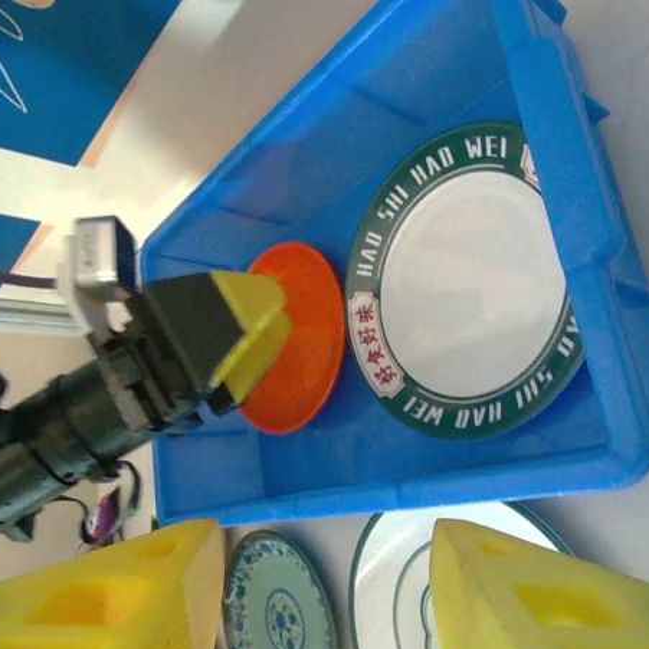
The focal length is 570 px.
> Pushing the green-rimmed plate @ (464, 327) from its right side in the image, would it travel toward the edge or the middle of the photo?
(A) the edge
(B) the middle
B
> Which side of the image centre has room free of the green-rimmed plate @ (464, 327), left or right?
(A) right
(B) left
B
